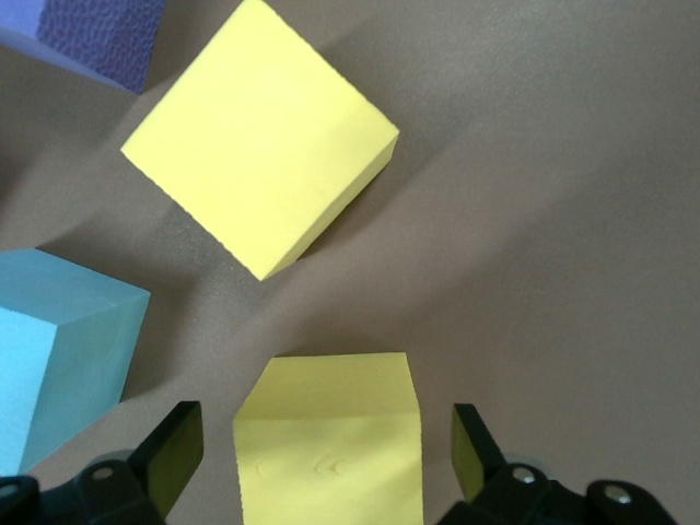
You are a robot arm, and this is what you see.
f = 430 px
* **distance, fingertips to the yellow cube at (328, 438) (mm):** 30
